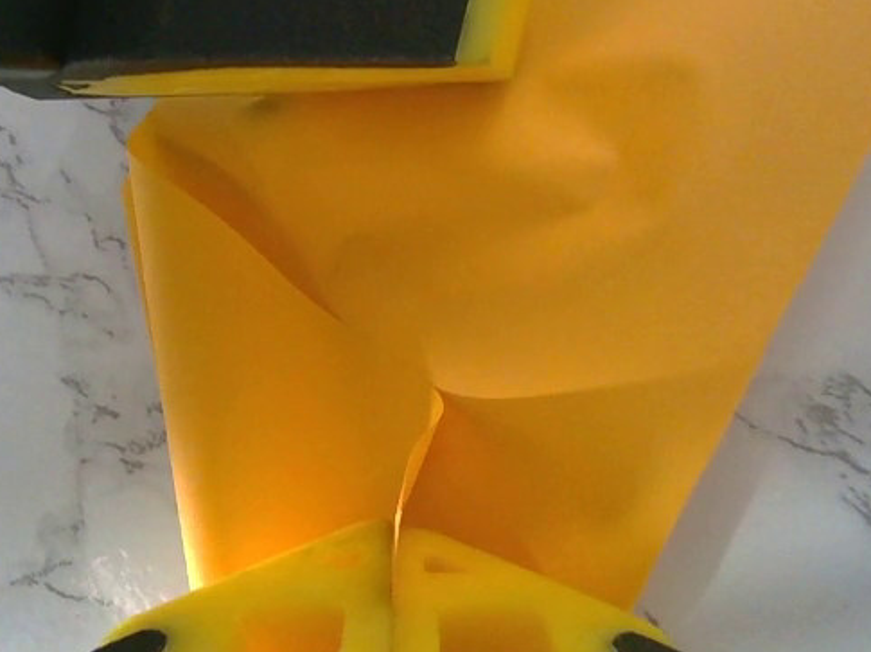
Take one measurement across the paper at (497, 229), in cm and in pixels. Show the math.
Physical span ≈ 10.0 cm
Edge pixels: (137, 229), (825, 229)
Span in pixels = 825 − 137 = 688 px
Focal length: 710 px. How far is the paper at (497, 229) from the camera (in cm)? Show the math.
Distance = focal length × physical span ÷ span in pixels = 710 × 10.0 ÷ 688 = 10.3 cm
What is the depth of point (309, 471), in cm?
9.9
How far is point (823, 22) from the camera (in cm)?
9.5
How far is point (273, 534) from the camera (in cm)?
9.8
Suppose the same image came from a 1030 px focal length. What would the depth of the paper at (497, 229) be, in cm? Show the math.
Distance = focal length × physical span ÷ span in pixels = 1030 × 10.0 ÷ 688 = 15.0 cm
